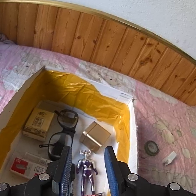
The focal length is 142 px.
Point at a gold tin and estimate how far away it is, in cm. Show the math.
Position in the image: (95, 137)
Endpoints: (87, 147), (103, 127)
Apparent size = √((103 − 87)² + (147 − 127)²) = 26 px
True size ≈ 6.0 cm
Depth = focal length × true size / apparent size = 142 × 6.0 / 26 = 32.8 cm
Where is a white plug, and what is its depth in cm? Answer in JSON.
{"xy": [169, 159], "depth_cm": 34.4}
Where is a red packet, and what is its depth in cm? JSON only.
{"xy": [20, 166], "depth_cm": 24.7}
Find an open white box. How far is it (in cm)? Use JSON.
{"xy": [134, 136], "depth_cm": 24.3}
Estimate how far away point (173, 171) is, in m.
0.348
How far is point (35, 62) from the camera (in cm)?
49.2
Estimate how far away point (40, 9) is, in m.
0.430
